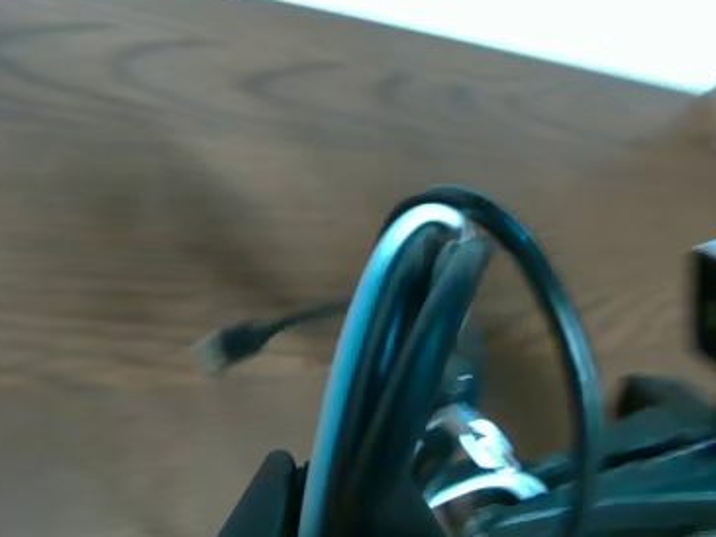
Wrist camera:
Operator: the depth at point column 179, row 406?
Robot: Estimated at 39 centimeters.
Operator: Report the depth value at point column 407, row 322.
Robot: Estimated at 8 centimeters.
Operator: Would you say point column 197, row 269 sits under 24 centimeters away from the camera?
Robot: Nope
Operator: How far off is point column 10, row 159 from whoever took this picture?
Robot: 40 centimeters from the camera.
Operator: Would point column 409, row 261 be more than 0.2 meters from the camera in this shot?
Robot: Nope
